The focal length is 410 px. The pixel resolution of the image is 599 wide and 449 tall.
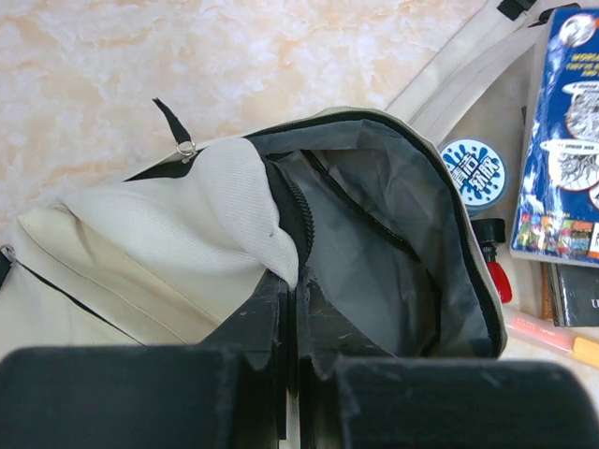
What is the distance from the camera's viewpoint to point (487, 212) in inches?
15.37

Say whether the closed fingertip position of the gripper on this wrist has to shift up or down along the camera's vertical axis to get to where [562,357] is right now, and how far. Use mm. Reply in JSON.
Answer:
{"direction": "down", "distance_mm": 102}

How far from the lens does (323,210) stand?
0.380m

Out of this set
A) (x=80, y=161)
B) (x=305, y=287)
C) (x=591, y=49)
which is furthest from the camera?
(x=80, y=161)

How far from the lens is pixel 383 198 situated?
1.123 feet

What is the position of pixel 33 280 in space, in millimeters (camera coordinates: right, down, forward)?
(-202, 42, 300)

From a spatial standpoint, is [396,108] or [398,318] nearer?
[398,318]

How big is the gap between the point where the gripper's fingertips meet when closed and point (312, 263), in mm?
222

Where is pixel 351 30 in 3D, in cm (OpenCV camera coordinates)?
(5.7, -21.4, 44.5)

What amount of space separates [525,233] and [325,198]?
0.567 ft

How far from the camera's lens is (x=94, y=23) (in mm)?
427

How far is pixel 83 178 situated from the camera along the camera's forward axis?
1.265 ft

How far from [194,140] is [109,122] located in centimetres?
8.8

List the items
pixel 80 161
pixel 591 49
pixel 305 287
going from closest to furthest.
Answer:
pixel 305 287, pixel 591 49, pixel 80 161

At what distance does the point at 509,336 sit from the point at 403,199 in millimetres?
179

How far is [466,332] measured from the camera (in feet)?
0.927

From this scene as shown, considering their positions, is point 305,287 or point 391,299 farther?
point 391,299

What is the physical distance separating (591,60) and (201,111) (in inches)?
13.49

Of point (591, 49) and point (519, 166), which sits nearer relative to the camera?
point (591, 49)

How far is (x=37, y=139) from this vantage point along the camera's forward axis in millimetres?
392

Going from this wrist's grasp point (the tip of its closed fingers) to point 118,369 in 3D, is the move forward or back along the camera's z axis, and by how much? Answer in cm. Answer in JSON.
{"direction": "back", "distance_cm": 11.6}

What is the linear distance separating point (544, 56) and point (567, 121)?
57 millimetres

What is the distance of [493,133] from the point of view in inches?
16.79

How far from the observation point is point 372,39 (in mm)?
444

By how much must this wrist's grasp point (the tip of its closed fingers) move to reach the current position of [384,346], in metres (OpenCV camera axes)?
(0.076, 0.086, 0.201)

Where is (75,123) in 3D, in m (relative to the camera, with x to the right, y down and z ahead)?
(-0.225, -0.101, 0.398)

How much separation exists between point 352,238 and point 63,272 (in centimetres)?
23.8
